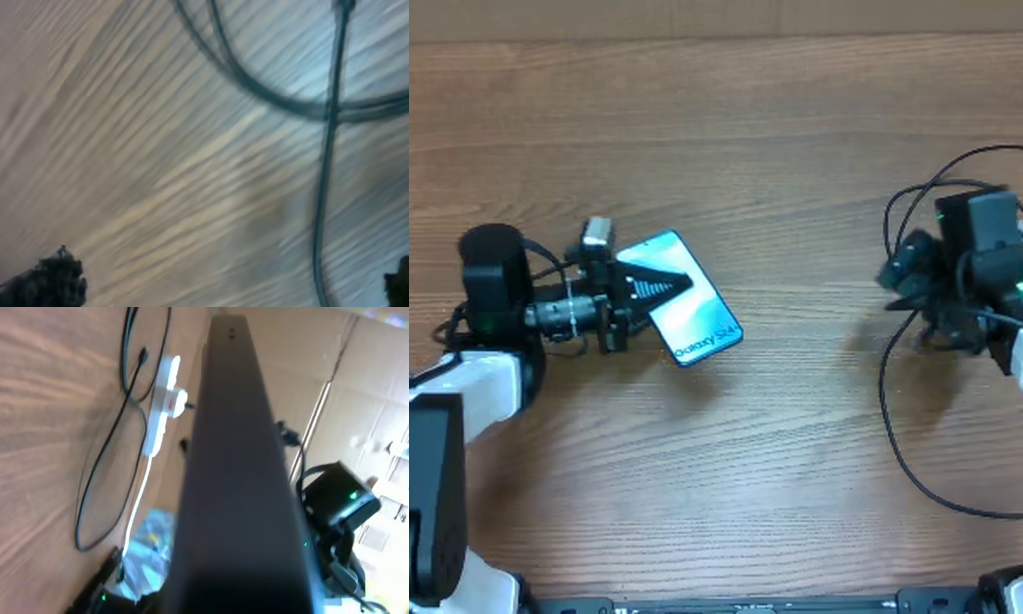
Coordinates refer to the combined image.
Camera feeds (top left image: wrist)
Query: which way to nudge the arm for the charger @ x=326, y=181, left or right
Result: right
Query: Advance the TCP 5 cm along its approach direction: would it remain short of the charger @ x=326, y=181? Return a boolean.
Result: true
